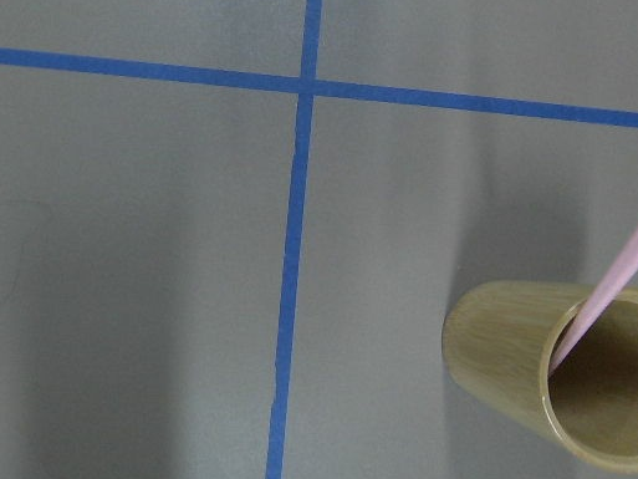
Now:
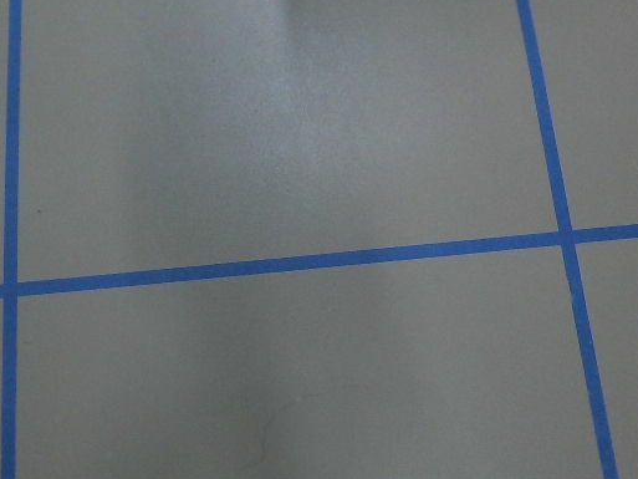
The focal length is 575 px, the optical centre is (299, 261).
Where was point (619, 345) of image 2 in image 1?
[330, 212]
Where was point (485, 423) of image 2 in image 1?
[168, 265]
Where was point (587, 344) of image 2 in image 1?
[297, 204]
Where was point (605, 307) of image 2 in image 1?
[326, 170]
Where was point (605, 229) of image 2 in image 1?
[350, 86]
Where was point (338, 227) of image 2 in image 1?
[53, 23]
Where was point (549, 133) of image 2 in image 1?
out of view
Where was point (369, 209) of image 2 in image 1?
[93, 10]
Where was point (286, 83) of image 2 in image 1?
out of view
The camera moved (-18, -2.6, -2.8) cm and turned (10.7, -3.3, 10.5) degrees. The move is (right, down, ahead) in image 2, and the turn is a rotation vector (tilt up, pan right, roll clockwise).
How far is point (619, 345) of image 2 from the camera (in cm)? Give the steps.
In image 1: (330, 212)
Lens distortion: small
Corrected for the turn = (330, 212) rotated by (-10.7, 3.3, -10.5) degrees = (364, 311)
Shift in x = 364 - 619 = -255 px
Pixels from centre = 364 - 299 = 65 px
Depth = (focal length * move right - pixels from centre * move ahead) / shift = (575 * (-18) - 65 * (-2.8)) / (-255) = (-10350 - (-182)) / (-255) = -10168 / (-255) = 39.9 cm
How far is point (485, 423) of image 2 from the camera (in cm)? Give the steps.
In image 1: (168, 265)
Lens distortion: small
Corrected for the turn = (168, 265) rotated by (-10.7, 3.3, -10.5) degrees = (213, 394)
Shift in x = 213 - 485 = -272 px
Pixels from centre = 213 - 299 = -86 px
Depth = (focal length * move right - pixels from centre * move ahead) / shift = (575 * (-18) - (-86) * (-2.8)) / (-272) = (-10350 - 240.8) / (-272) = -10590.8 / (-272) = 38.9 cm
